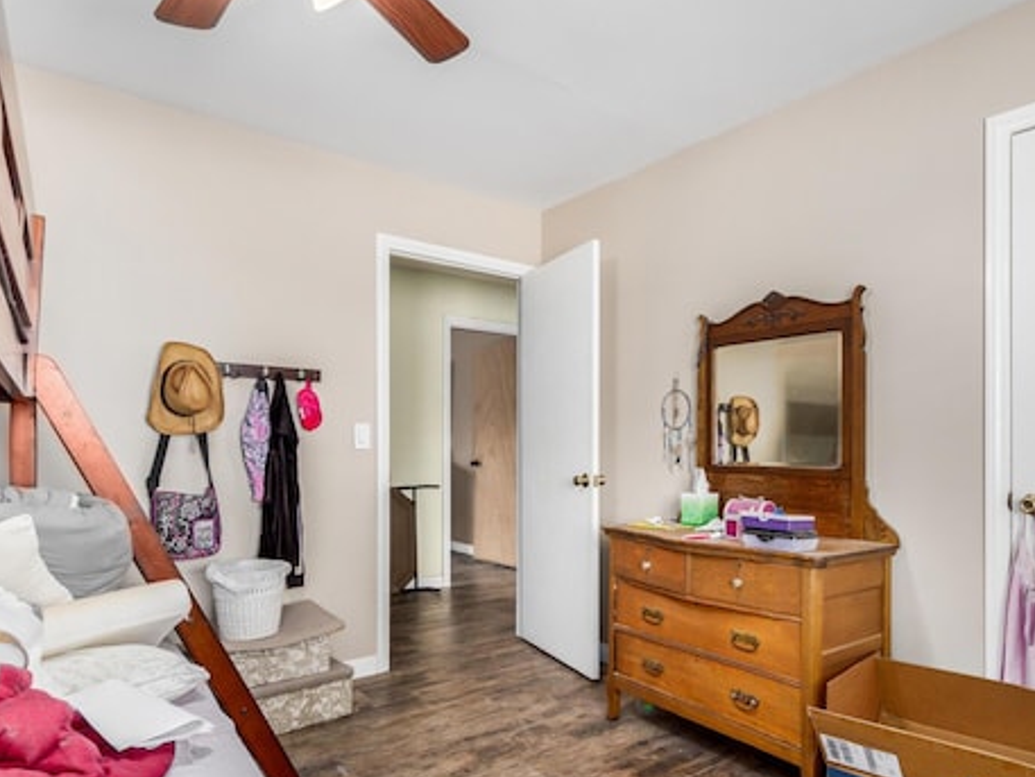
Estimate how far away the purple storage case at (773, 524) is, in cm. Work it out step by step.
Edge pixels: (740, 521), (816, 526)
True size ≈ 25.4 cm
Apparent size = √((816 − 740)² + (526 − 521)²) = 76 px
Focal length ≈ 690 px
Depth = focal length × true size ÷ apparent size = 690 × 25.4 ÷ 76 = 230.6 cm
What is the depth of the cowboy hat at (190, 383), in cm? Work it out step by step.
Edge pixels: (183, 341), (183, 436)
True size ≈ 37.8 cm
Apparent size = 436 − 341 = 95 px
Depth = focal length × true size ÷ apparent size = 690 × 37.8 ÷ 95 = 274.5 cm
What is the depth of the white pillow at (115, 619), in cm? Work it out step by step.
Edge pixels: (42, 630), (191, 607)
True size ≈ 38.8 cm
Apparent size = √((191 − 42)² + (630 − 607)²) = 151 px
Depth = focal length × true size ÷ apparent size = 690 × 38.8 ÷ 151 = 177.3 cm
